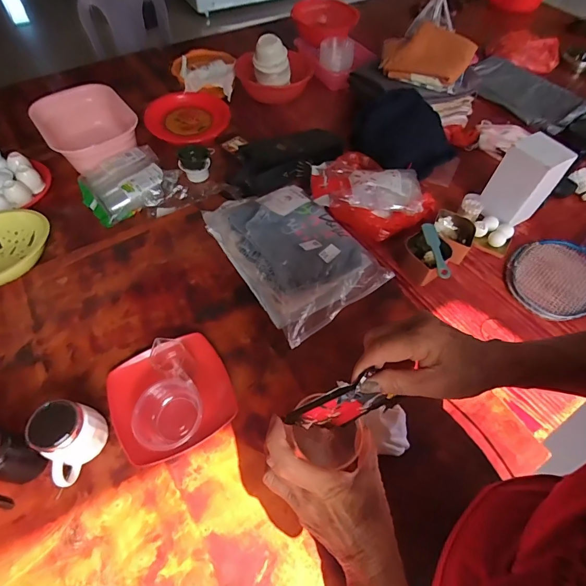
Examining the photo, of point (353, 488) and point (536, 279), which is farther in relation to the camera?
point (536, 279)

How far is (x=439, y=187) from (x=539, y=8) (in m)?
1.335

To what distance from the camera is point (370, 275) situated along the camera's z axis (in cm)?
82.9

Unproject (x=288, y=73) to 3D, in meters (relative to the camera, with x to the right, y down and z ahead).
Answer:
(-0.016, -0.690, 1.156)

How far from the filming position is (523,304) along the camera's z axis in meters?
0.816

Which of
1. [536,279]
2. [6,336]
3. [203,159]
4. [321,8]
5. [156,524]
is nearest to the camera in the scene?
[156,524]

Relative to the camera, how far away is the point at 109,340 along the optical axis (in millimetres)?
750

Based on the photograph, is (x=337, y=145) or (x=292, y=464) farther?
(x=337, y=145)

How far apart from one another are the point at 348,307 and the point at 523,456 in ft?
1.339

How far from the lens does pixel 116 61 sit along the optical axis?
52.86 inches

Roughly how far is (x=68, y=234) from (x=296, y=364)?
673 mm

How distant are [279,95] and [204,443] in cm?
102.7

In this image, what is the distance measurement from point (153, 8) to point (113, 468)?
1793 millimetres

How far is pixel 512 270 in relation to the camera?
2.768 feet

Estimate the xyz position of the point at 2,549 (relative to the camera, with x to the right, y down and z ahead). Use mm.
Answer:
(-436, 386, 553)

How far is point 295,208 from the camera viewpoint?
90.6 cm

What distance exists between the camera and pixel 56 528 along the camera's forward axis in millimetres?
571

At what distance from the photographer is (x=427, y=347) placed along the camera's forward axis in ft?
0.907

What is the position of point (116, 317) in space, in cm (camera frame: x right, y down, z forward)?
(-36.8, 5.0, 76.6)

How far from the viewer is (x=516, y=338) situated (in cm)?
78.4

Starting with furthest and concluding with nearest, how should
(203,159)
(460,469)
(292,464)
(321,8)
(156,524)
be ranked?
(321,8)
(203,159)
(460,469)
(156,524)
(292,464)

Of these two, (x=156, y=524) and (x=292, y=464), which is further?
(x=156, y=524)

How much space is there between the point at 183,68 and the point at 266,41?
31.9cm
